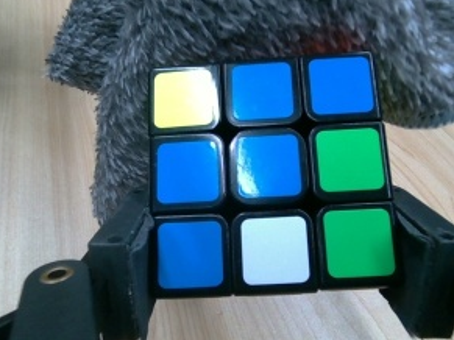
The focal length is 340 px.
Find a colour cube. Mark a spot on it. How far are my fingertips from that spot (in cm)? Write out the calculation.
Where the fingertips would meet: pixel (261, 199), depth ≈ 11.2 cm
Colour cube: pixel (273, 206), depth ≈ 8.0 cm
Ahead = object depth - fingertip depth = 8.0 - 11.2 = -3.2 cm
Right of the fingertips ≈ 0.0 cm
Down from the fingertips ≈ 0.0 cm
Straight-line distance = √(ahead² + right² + down²) = √((-3.2)² + 0.0² + 0.0²) = 3.2 cm
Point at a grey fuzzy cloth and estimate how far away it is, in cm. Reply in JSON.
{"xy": [448, 22], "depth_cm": 10.6}
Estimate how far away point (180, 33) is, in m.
0.108
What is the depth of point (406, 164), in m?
0.273
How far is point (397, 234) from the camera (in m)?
0.077
